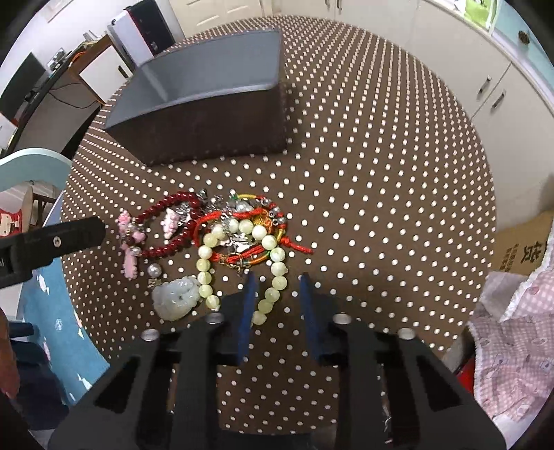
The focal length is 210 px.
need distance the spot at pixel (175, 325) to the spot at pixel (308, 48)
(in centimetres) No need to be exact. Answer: ~30 cm
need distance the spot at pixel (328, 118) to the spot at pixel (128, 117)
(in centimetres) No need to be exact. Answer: ~15 cm
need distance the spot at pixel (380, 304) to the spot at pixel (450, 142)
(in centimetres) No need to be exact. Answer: ~16 cm
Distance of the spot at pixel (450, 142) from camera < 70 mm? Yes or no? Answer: no
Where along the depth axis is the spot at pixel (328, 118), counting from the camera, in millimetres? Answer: ~153 mm
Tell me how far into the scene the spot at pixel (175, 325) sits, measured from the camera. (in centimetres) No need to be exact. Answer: ~12 cm
